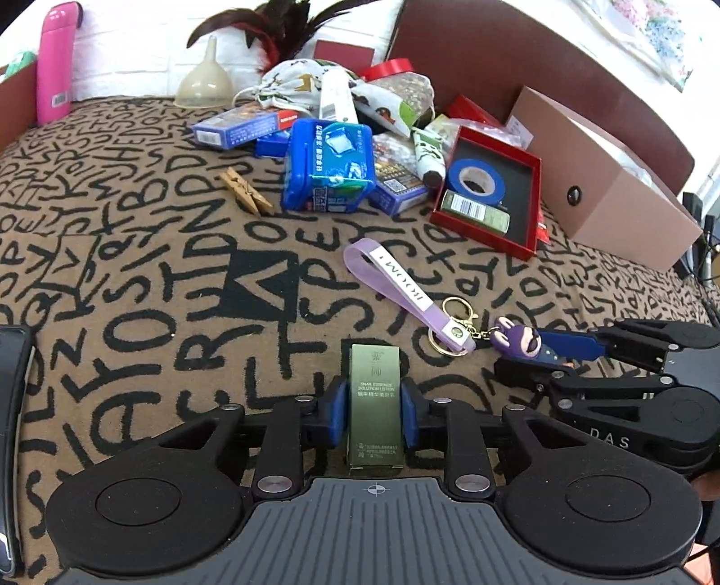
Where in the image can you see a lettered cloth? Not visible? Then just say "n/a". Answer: (134, 269)
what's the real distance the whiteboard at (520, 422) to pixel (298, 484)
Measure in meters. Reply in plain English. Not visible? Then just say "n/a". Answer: n/a
